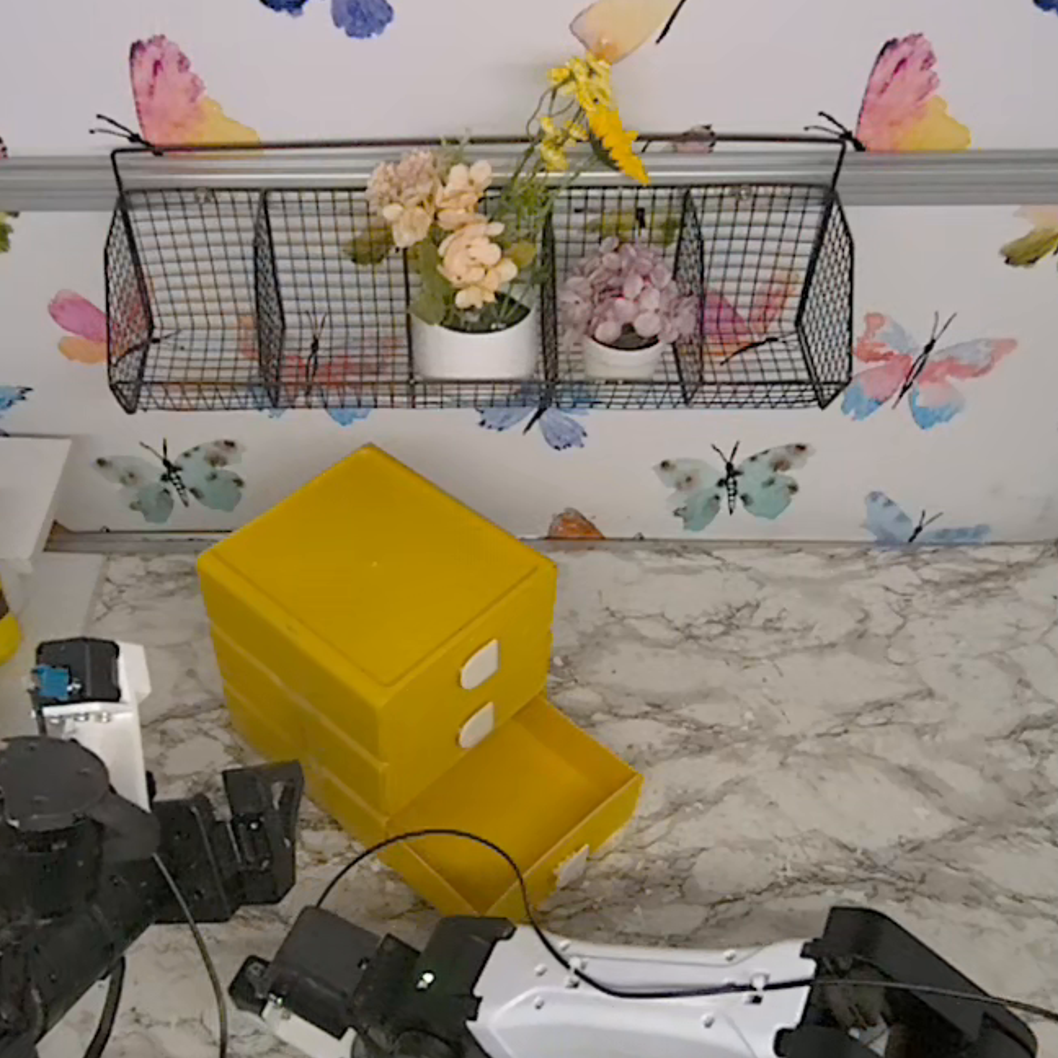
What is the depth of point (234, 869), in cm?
60.5
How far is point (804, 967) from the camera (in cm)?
53.4
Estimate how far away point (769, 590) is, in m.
1.211
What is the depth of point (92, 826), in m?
0.482
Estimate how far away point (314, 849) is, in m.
1.020
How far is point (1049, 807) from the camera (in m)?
1.047
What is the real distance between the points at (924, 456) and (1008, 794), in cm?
33.7
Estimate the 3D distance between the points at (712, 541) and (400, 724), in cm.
53.8
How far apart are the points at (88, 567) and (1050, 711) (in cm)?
91.4
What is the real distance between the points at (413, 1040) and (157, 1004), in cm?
35.8
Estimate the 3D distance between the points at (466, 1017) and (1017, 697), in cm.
72.7
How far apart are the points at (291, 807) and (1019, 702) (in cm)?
76.5
